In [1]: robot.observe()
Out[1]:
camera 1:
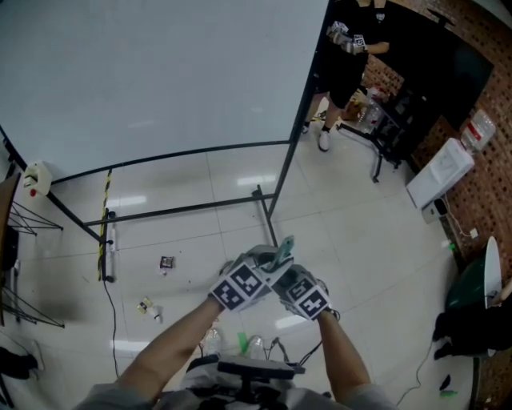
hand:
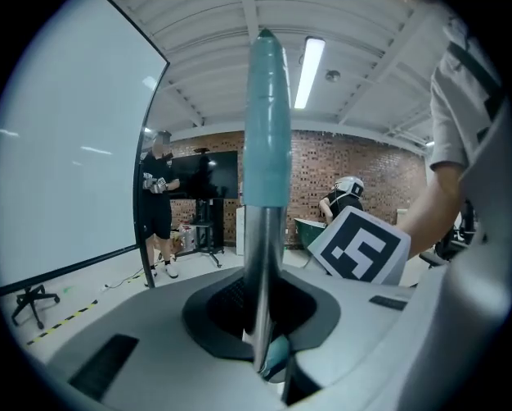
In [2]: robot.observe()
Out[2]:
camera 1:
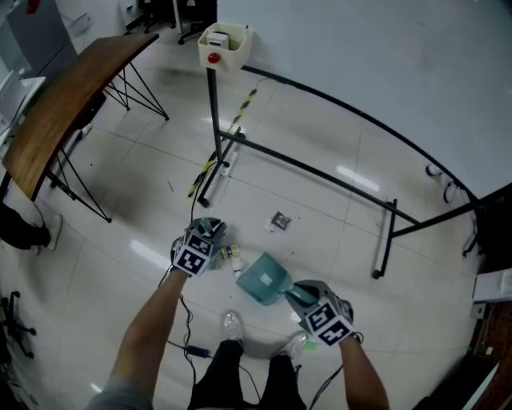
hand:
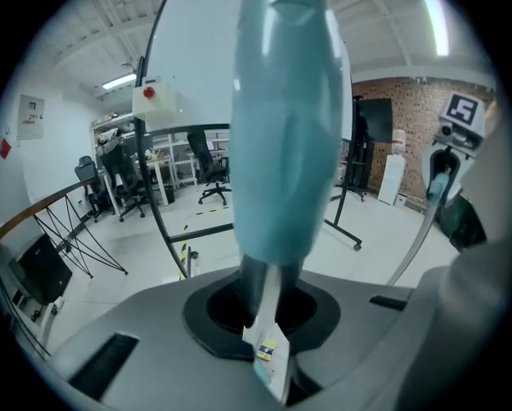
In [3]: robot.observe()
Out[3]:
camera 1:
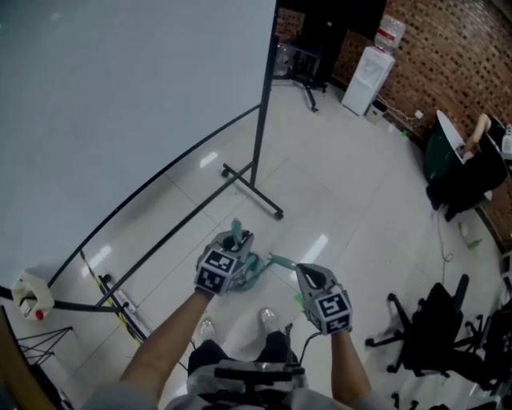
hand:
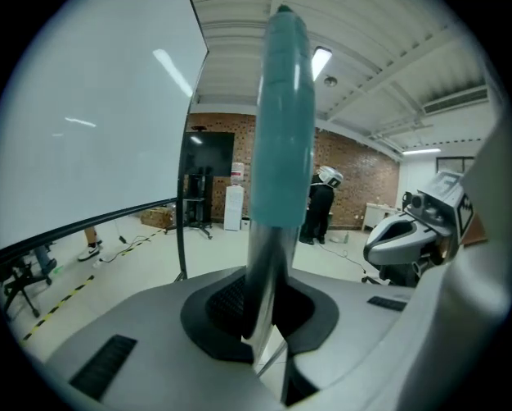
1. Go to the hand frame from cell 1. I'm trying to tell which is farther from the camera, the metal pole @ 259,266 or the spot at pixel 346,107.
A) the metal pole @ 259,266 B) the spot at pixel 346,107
B
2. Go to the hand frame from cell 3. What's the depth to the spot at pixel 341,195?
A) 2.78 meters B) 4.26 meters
A
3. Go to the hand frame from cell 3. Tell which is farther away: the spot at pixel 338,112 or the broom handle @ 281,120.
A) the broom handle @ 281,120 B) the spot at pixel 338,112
B
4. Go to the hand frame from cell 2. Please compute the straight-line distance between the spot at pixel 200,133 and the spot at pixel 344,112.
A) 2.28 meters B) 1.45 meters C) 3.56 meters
B
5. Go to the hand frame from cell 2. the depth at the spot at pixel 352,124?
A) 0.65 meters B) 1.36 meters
A
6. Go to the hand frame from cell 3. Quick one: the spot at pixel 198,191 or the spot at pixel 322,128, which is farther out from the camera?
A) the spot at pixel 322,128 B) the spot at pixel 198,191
A
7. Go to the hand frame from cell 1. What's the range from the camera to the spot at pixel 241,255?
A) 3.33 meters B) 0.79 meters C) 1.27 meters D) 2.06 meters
D
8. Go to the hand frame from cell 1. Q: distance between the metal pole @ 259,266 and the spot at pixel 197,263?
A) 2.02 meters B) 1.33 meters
A
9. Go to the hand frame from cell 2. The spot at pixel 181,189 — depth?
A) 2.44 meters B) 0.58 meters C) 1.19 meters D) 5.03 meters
A
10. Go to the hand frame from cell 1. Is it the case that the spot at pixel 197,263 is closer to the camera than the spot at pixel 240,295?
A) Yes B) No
B
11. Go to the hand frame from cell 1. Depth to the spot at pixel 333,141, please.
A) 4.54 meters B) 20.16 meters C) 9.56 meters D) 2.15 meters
D
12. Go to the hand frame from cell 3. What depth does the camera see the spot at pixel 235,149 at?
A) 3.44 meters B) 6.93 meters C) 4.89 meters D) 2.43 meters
D
